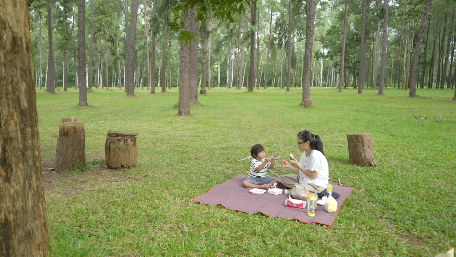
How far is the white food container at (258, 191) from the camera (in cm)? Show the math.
Edge pixels: (249, 190), (264, 192)
True span ≈ 25.4 cm
Span in the image = sqrt((264 - 249)^2 + (192 - 190)^2) = 15 px
Focal length ≈ 320 px
Depth = focal length * true span / span in the image = 320 * 25.4 / 15 = 541.9 cm
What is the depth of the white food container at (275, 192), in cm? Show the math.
Edge pixels: (267, 191), (282, 191)
True span ≈ 24.5 cm
Span in the image = 282 - 267 = 15 px
Depth = focal length * true span / span in the image = 320 * 24.5 / 15 = 522.7 cm
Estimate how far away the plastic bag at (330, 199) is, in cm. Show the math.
Edge pixels: (332, 185), (328, 212)
True span ≈ 37.4 cm
Span in the image = sqrt((332 - 328)^2 + (212 - 185)^2) = 27 px
Depth = focal length * true span / span in the image = 320 * 37.4 / 27 = 443.3 cm
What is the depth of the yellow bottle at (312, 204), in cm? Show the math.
Edge pixels: (312, 192), (311, 216)
True span ≈ 32.8 cm
Span in the image = sqrt((312 - 311)^2 + (216 - 192)^2) = 24 px
Depth = focal length * true span / span in the image = 320 * 32.8 / 24 = 437.3 cm
